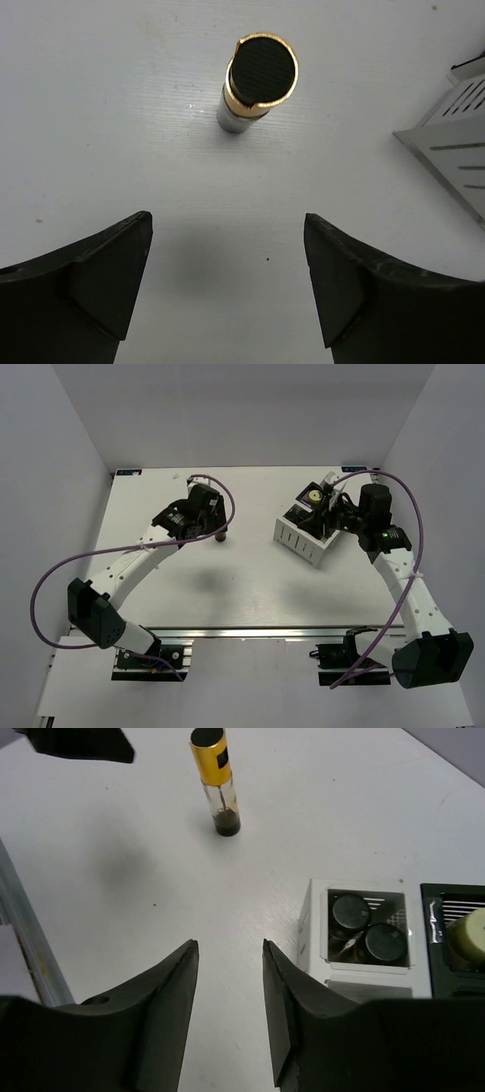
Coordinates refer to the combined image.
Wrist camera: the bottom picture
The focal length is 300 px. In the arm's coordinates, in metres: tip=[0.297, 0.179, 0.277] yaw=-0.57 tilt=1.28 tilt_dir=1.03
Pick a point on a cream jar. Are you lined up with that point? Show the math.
Cream jar: at (469, 937)
Spot straight below the gripper: (255, 1003)
Gap right in the image ≈ 0.203 m
Gap up in the image ≈ 0.045 m
Image right, in the arm's axes = (cos(yaw), sin(yaw)) = (cos(-0.57), sin(-0.57)) = (0.842, -0.540)
Image up, in the arm's axes = (-sin(yaw), cos(yaw)) = (0.540, 0.842)
Move = gap right × image right + gap up × image up = 0.203 × (0.842, -0.540) + 0.045 × (0.540, 0.842) = (0.195, -0.072) m
New position = tip + move = (0.297, 0.179) + (0.195, -0.072) = (0.492, 0.107) m
Distance to move = √(0.195² + (-0.072)²) = 0.208 m
Lined up (within 0.02 m)? 0.208 ≥ 0.02, so no
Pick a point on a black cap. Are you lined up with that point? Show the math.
Black cap: at (352, 911)
Spot straight below the gripper: (255, 1003)
Gap right in the image ≈ 0.100 m
Gap up in the image ≈ 0.071 m
Image right, in the arm's axes = (cos(yaw), sin(yaw)) = (cos(-0.57), sin(-0.57)) = (0.842, -0.540)
Image up, in the arm's axes = (-sin(yaw), cos(yaw)) = (0.540, 0.842)
Move = gap right × image right + gap up × image up = 0.100 × (0.842, -0.540) + 0.071 × (0.540, 0.842) = (0.123, 0.006) m
New position = tip + move = (0.297, 0.179) + (0.123, 0.006) = (0.420, 0.185) m
Distance to move = √(0.123² + 0.006²) = 0.123 m
Lined up (within 0.02 m)? 0.123 ≥ 0.02, so no
